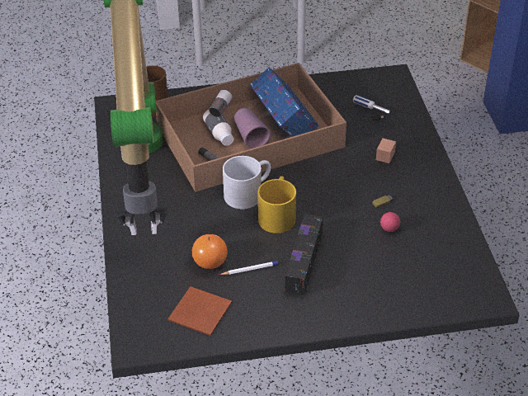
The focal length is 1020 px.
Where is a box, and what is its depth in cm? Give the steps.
Location: (304, 254)
Opposite edges: (293, 250), (314, 257)
Size in pixels = sqrt((314 - 293)^2 + (257 - 250)^2) = 22 px
Physical size ≈ 4.6 cm
Distance from the camera = focal length * physical size / size in pixels = 1020 * 4.6 / 22 = 213.3 cm
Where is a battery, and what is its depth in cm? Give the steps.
Location: (220, 103)
Opposite edges: (213, 114), (227, 91)
Size in pixels = sqrt((227 - 213)^2 + (114 - 91)^2) = 27 px
Physical size ≈ 6.7 cm
Distance from the camera = focal length * physical size / size in pixels = 1020 * 6.7 / 27 = 253.1 cm
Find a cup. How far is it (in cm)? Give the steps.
Location: (252, 129)
Opposite edges: (244, 108), (261, 145)
Size in pixels = sqrt((261 - 244)^2 + (145 - 108)^2) = 41 px
Physical size ≈ 9.8 cm
Distance from the camera = focal length * physical size / size in pixels = 1020 * 9.8 / 41 = 243.8 cm
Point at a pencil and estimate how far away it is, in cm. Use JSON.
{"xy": [251, 268], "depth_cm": 212.0}
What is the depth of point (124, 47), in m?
1.951
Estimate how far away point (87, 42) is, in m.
3.940
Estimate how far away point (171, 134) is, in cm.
236.4
